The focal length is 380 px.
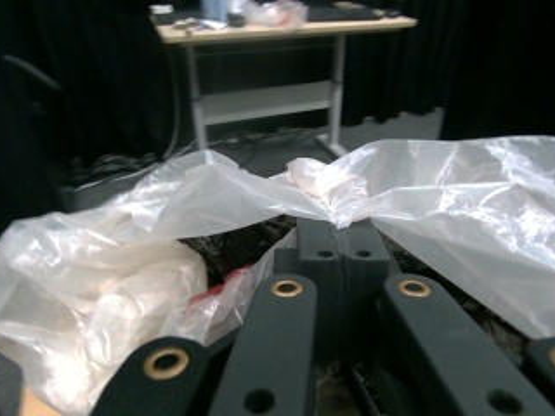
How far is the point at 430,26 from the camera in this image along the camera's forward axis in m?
2.28

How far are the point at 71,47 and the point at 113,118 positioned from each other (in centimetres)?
34.5

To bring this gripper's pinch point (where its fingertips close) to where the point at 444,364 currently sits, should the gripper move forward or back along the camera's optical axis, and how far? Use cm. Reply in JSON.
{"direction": "back", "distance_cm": 6.1}

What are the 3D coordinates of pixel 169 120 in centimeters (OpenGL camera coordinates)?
(-55.0, 44.6, -193.5)

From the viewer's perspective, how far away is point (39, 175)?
1.34 m

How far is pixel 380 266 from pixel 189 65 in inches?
68.14

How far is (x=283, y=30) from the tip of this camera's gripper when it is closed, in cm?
137.4

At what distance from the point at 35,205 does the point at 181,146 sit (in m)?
0.81

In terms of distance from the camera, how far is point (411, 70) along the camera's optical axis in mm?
2400

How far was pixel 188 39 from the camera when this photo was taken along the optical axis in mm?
1241

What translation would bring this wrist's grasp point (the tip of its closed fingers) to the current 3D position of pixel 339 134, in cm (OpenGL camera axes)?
(37.1, 46.5, -221.6)

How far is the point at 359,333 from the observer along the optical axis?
0.08 metres

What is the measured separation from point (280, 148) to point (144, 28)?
896 millimetres

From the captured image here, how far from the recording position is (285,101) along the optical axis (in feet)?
6.46

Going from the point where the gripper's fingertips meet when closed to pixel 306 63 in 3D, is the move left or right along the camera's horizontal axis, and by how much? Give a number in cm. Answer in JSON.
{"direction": "right", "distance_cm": 13.9}

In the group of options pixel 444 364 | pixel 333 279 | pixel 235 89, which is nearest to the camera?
pixel 444 364

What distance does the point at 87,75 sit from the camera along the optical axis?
1740 millimetres

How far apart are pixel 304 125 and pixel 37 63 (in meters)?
1.39

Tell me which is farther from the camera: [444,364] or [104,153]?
[104,153]

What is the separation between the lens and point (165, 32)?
1.26 m

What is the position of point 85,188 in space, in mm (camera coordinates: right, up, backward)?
(-922, 96, -1840)

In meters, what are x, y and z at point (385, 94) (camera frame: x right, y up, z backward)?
(0.698, 0.729, -2.393)

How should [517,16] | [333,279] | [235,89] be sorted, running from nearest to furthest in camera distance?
[333,279], [517,16], [235,89]

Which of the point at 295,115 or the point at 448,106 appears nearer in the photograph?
the point at 448,106

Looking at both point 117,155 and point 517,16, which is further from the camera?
point 117,155

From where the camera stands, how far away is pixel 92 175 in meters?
1.91

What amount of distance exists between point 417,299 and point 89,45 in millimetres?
1942
